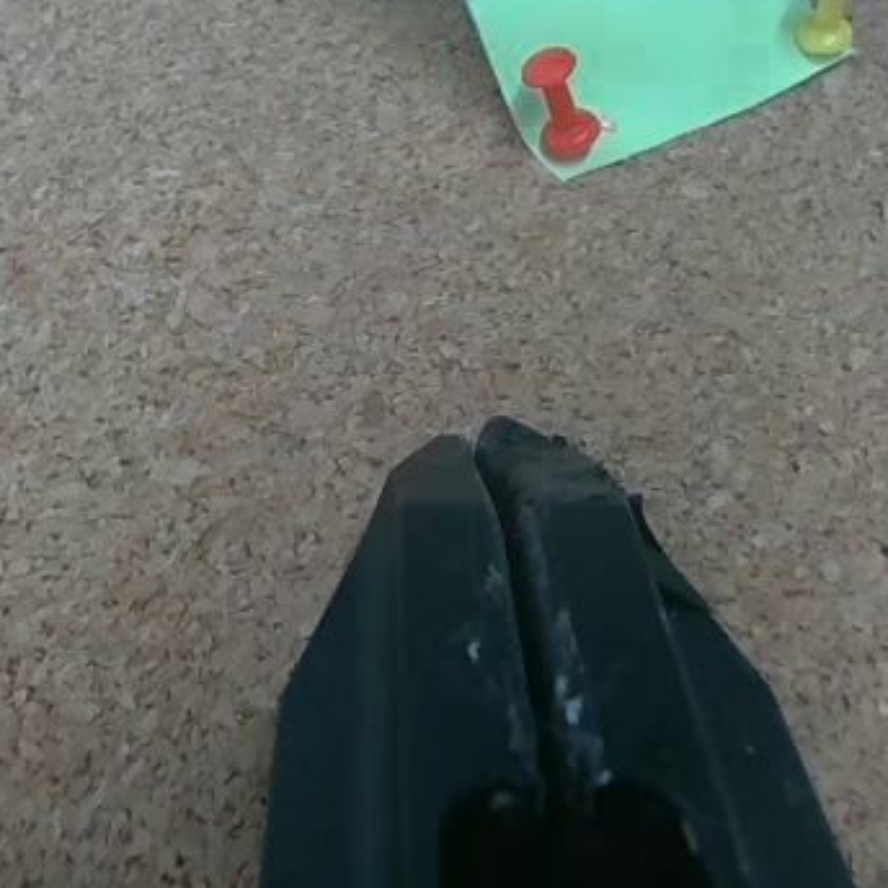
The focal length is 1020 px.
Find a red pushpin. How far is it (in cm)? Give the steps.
Position in the image: (571, 130)
Edge pixels: (547, 50), (577, 157)
Apparent span = √((577 − 547)² + (157 − 50)²) = 111 px
Actual span ≈ 1.4 cm
Depth = focal length × actual span / apparent span = 1020 × 1.4 / 111 = 12.9 cm
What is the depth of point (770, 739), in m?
0.062
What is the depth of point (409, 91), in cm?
14.1
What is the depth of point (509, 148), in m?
0.134
